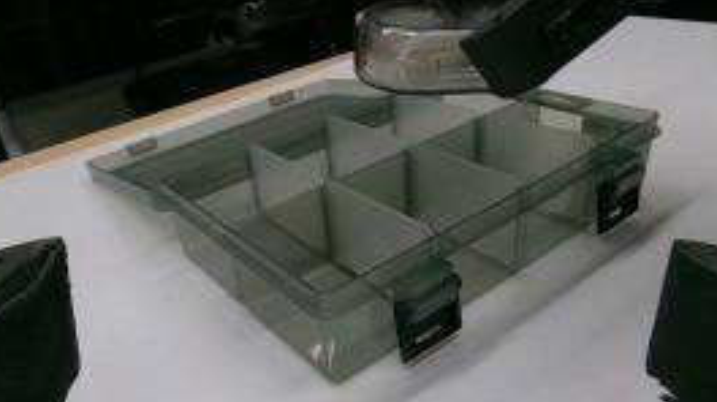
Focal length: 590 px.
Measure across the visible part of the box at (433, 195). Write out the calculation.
Actual span ≈ 21.0 cm
Opposite edges: (212, 273), (656, 117)
Span in the image = √((656 − 212)² + (273 − 117)²) = 471 px
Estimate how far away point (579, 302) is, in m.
0.231
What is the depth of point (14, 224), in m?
0.350
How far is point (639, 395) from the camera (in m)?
0.189
